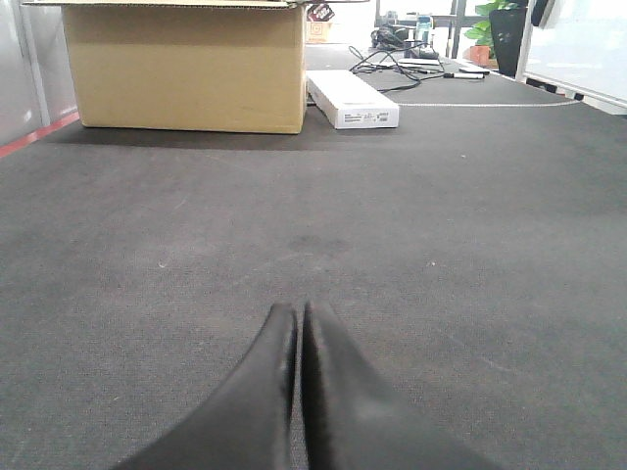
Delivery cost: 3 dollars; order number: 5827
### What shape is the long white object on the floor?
A long, flat rectangular block

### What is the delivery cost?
3 dollars

### Please tell me whether the spot at (82, 355) or the large cardboard box seen at (186, 68) is farther from the camera.
the large cardboard box seen at (186, 68)

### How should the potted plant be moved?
Hold it by the pot and keep it upright so the soil doesn't spill.

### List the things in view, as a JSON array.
["brown cardboard box", "long white box-like object", "dark cables", "potted plant", "black bin-like container", "dark grey floor"]

### Range to the spot at (458, 198)? Measure in centimetres. Round it.
64cm

